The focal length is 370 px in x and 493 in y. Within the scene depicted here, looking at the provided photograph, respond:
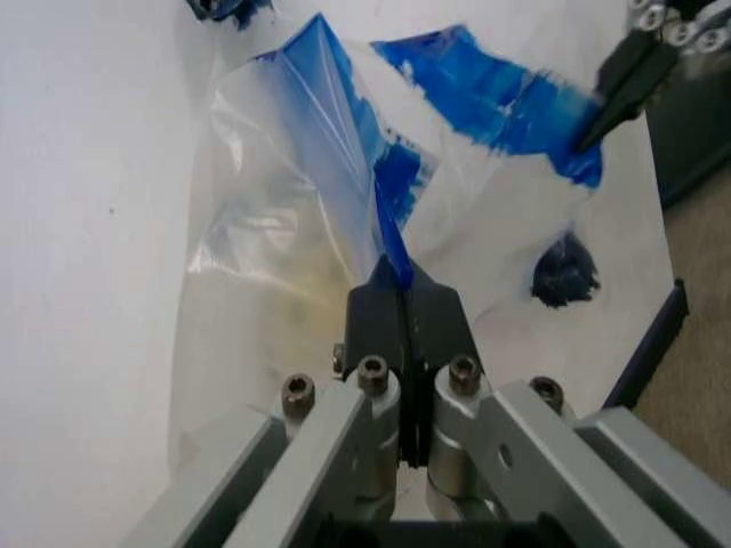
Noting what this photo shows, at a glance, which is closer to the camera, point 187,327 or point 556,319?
point 187,327

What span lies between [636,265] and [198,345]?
62.4 centimetres

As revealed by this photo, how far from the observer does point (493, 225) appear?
1.359 ft

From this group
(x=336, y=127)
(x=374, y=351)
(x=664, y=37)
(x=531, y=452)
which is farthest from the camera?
(x=664, y=37)

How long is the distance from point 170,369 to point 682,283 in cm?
77.8

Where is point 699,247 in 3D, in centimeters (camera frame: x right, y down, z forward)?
(65.4, -4.4, 70.8)

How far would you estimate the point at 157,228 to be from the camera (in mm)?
262

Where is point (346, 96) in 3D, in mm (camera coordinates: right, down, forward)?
(-6, -51, 140)

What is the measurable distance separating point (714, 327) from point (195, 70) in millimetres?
777

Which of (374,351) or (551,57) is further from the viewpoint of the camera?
(551,57)

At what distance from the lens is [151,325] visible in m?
0.27

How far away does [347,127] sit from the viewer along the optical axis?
140 millimetres

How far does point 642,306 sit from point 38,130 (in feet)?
2.47

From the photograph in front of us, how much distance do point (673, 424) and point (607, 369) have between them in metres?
0.10

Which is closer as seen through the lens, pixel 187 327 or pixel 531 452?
pixel 531 452

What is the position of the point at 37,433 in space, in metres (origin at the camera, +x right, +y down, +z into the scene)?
(-0.214, 0.077, 0.240)

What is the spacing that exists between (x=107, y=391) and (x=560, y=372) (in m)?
0.51

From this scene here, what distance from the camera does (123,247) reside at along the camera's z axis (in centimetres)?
25.4

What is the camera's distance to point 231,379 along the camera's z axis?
28.2 centimetres

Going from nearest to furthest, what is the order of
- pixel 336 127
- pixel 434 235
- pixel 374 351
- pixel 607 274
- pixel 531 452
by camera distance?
pixel 531 452 → pixel 374 351 → pixel 336 127 → pixel 434 235 → pixel 607 274

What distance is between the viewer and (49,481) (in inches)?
9.65

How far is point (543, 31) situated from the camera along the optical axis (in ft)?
1.40

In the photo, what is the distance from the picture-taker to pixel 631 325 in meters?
0.58
